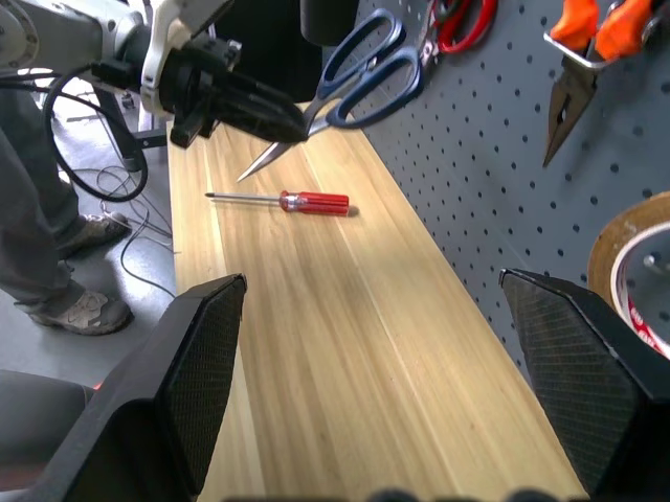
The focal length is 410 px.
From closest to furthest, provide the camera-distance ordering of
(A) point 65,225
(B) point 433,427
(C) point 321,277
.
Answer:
(B) point 433,427
(C) point 321,277
(A) point 65,225

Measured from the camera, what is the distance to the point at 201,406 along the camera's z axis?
0.238 ft

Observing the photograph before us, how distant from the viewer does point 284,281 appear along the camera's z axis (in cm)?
43.6

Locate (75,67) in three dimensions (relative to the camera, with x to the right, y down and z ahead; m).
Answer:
(-0.185, -0.134, 0.298)

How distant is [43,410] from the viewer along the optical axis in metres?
0.35

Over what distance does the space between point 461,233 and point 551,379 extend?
35.4 centimetres

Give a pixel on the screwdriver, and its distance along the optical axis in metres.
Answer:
[283, 200], 0.506 metres

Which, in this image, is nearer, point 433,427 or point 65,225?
point 433,427

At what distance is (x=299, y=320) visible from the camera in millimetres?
404

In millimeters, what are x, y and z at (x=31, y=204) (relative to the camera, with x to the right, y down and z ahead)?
(-674, -105, 926)

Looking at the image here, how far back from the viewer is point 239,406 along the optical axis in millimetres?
351

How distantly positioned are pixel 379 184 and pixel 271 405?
1.031ft

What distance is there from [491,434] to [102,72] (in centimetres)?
41.0

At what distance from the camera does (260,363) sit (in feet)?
1.23

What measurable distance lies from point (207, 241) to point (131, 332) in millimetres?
712

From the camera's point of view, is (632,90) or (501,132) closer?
(632,90)

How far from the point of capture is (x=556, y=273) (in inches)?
12.14

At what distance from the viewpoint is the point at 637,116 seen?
220mm
